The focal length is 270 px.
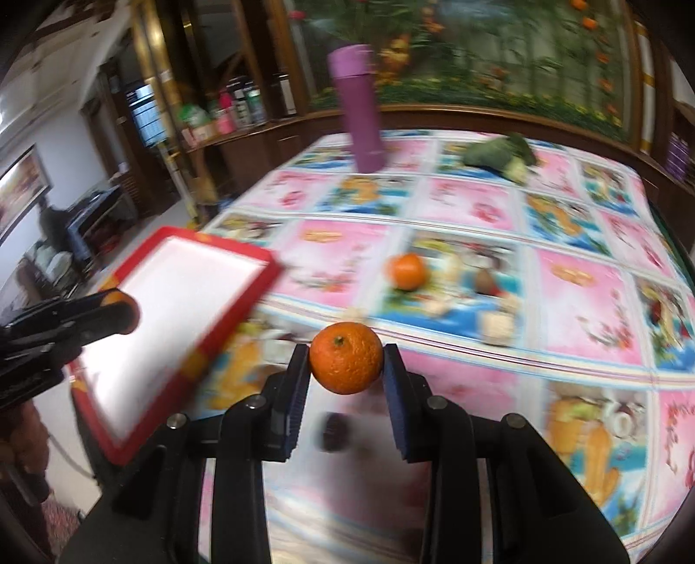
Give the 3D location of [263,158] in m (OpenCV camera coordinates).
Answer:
(-0.477, -0.759, 1.410)

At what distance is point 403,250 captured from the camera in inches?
10.67

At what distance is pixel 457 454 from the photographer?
0.169 feet

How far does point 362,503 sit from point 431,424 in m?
0.102

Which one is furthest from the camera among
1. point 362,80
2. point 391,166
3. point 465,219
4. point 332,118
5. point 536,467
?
point 332,118

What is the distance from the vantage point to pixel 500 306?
182mm

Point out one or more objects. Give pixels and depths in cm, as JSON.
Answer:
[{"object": "box", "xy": [183, 321], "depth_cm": 24.6}]

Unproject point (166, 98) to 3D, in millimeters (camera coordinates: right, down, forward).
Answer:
(-1408, -1489, 1364)

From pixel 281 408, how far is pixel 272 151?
5.203 feet

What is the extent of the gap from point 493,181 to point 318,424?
40.7 cm

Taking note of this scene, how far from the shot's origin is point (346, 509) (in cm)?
11.8

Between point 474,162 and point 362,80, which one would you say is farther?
point 474,162

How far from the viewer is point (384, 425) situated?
0.507ft

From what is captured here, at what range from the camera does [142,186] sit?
2722mm

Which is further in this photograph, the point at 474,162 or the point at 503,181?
the point at 474,162

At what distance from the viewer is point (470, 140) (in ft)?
1.401

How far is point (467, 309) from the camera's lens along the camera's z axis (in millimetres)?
204

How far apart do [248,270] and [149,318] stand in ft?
0.462
